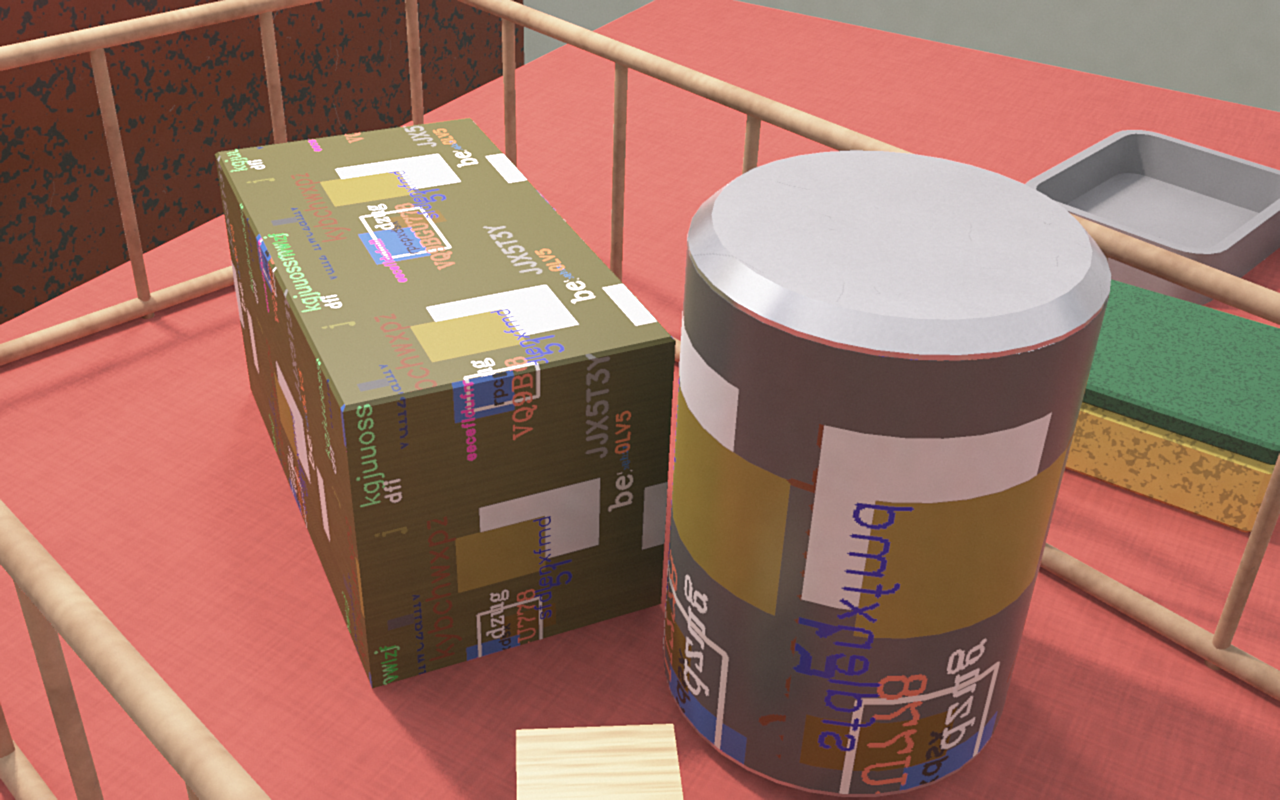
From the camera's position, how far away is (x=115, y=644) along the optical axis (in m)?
0.173

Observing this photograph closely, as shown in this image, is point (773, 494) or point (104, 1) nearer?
point (773, 494)

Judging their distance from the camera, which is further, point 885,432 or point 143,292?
point 143,292

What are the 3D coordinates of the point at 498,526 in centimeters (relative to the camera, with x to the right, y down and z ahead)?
(-2.9, 2.6, 28.1)

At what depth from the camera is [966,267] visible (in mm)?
225

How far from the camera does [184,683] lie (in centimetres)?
29.0

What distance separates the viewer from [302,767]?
0.272m

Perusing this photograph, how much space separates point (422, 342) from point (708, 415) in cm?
6.5

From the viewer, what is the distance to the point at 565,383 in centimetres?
26.9

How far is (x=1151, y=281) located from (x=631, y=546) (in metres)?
0.236

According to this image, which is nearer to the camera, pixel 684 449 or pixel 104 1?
pixel 684 449

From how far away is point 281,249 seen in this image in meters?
0.301

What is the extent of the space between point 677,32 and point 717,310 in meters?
0.465

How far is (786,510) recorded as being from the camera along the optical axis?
0.762 feet

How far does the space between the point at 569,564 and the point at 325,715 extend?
2.37 inches

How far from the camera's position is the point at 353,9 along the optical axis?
66.5 cm

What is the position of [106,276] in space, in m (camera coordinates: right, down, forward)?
(-0.173, -0.040, 0.438)
